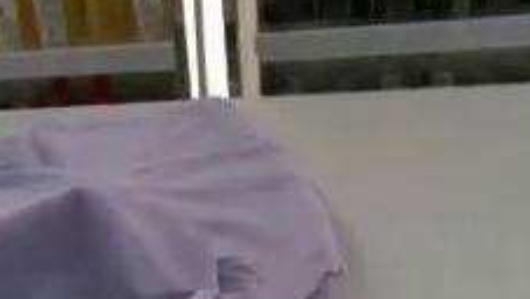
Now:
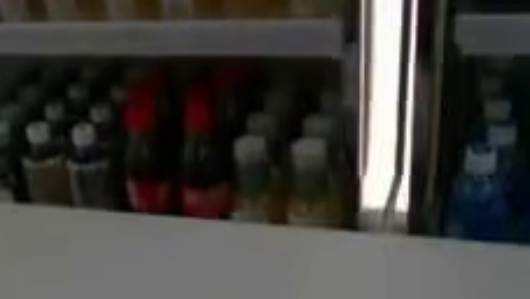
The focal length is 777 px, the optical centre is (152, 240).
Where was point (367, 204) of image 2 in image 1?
hidden
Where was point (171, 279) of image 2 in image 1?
[71, 126]
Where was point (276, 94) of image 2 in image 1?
hidden
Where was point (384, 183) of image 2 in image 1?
hidden
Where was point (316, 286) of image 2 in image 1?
[151, 120]
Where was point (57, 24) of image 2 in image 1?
out of view
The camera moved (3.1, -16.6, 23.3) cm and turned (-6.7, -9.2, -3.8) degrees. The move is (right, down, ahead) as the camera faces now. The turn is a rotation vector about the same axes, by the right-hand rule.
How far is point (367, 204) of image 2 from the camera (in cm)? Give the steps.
In image 1: hidden, so can't triangulate
Depth ~ 76.5 cm
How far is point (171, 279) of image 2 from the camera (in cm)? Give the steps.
In image 1: (71, 126)
Lens distortion: small
Without the rotation = (71, 126) rotated by (6.7, 9.2, 3.8) degrees = (207, 30)
Parallax in y = 30 - 279 = -249 px
Pixels from centre = 30 - 240 = -210 px
Depth = (focal length * move down - pixels from centre * move ahead) / parallax = (777 * (-16.6) - (-210) * 23.3) / (-249) = (-12898.2 - (-4893)) / (-249) = -8005.2 / (-249) = 32.1 cm
